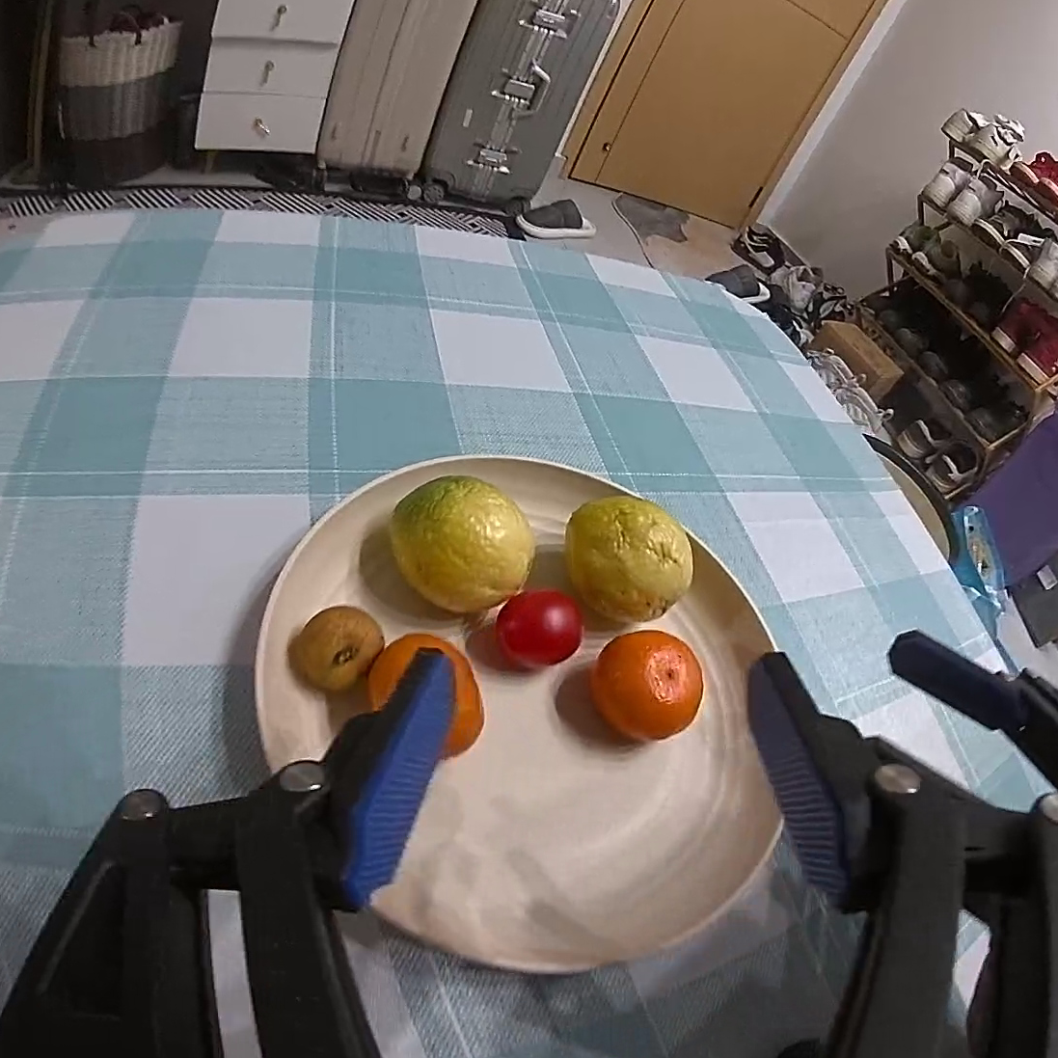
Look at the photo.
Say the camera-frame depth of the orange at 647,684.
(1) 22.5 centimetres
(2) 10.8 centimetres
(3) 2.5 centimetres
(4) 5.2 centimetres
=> (1) 22.5 centimetres
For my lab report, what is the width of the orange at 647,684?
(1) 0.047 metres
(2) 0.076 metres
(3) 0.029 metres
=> (1) 0.047 metres
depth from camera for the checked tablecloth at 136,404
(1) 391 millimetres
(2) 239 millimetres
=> (2) 239 millimetres
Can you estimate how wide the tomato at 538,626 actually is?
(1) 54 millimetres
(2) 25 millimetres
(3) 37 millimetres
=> (3) 37 millimetres
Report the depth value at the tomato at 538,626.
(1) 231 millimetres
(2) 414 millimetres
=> (1) 231 millimetres
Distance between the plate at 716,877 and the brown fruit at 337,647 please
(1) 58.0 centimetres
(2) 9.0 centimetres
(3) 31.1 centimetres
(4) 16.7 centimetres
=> (4) 16.7 centimetres
